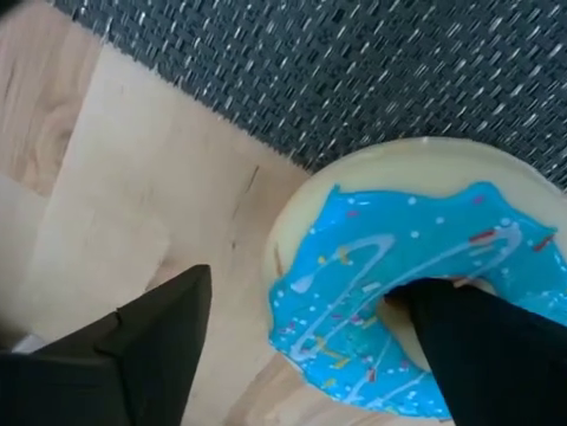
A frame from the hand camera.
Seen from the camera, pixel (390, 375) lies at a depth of 10.6cm.
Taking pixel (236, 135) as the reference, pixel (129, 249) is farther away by 3.3cm.
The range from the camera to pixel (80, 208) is 14.0cm.
